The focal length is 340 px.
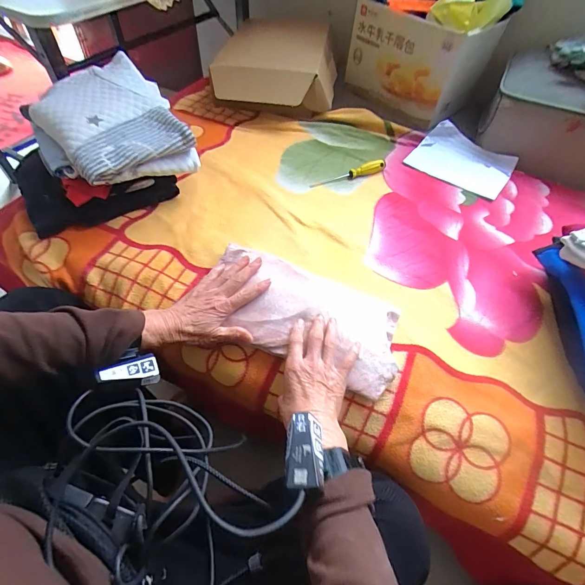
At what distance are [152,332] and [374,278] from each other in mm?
359

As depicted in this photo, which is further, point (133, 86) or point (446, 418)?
point (133, 86)

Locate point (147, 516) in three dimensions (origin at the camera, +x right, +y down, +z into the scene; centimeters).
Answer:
(-13.5, 20.9, 31.9)

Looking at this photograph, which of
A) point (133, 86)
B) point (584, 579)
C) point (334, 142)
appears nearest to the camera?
point (584, 579)

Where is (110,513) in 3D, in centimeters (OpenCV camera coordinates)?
(-17.5, 21.3, 32.9)

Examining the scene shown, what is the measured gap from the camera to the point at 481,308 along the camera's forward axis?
56.1 centimetres

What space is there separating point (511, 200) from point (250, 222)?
559 millimetres

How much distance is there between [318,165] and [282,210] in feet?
0.566

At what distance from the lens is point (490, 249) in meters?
0.640

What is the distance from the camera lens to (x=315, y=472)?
291 millimetres

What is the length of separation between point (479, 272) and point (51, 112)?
792 millimetres

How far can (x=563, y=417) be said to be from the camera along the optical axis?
461mm

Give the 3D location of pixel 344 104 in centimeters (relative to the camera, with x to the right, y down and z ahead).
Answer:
(13.2, -47.8, 86.8)

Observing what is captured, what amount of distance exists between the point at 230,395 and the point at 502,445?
377 millimetres

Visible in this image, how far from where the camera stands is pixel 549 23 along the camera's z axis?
77.3 cm

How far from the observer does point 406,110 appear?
892 millimetres

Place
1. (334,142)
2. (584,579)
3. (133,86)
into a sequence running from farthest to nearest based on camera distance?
(334,142)
(133,86)
(584,579)

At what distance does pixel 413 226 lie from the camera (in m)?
0.657

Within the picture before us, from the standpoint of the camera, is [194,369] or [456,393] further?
[194,369]

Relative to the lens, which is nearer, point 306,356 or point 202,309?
point 306,356

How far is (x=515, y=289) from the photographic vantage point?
1.952 feet

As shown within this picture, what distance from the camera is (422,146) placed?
0.801m

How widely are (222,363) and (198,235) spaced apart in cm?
24.3
